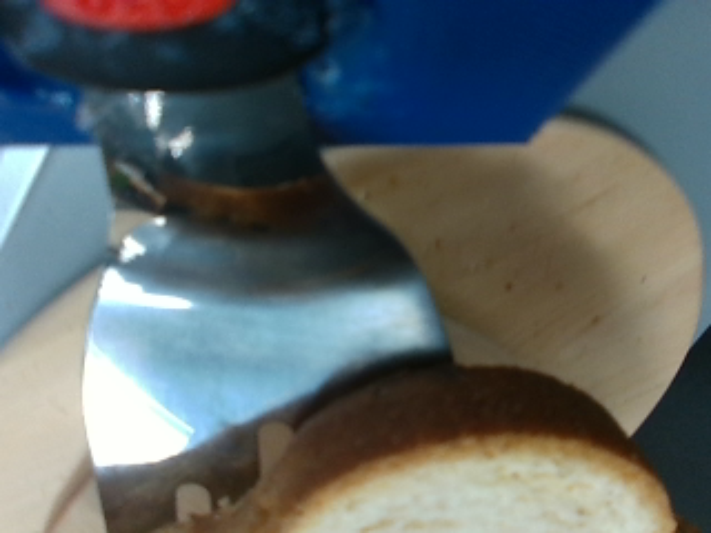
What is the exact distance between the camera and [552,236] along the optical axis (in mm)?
153

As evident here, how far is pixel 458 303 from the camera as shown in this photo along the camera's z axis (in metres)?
0.155

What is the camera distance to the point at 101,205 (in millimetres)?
148

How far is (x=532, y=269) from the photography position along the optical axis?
15.6cm

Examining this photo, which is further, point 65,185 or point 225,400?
point 65,185

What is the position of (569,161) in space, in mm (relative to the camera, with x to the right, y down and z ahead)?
(44, -22, 146)

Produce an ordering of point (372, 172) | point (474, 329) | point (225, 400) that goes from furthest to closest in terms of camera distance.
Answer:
1. point (474, 329)
2. point (372, 172)
3. point (225, 400)

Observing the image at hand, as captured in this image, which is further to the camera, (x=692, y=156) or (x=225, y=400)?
(x=692, y=156)

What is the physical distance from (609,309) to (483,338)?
3.4 centimetres

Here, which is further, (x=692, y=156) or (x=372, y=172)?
(x=692, y=156)

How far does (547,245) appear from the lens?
154mm

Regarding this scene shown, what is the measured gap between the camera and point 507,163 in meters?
0.144

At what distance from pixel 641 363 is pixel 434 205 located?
0.074 metres

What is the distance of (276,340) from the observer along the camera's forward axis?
8.1 centimetres

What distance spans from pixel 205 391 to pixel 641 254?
0.380 feet

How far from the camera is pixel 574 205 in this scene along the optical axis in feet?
0.496

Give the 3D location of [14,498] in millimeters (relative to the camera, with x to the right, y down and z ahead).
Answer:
(-80, 53, 155)

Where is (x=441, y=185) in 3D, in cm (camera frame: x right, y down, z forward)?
(1.6, -1.6, 14.3)

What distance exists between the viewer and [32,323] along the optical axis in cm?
14.3

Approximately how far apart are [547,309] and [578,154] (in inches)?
1.48

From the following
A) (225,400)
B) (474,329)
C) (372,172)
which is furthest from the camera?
(474,329)

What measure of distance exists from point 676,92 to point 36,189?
147 millimetres
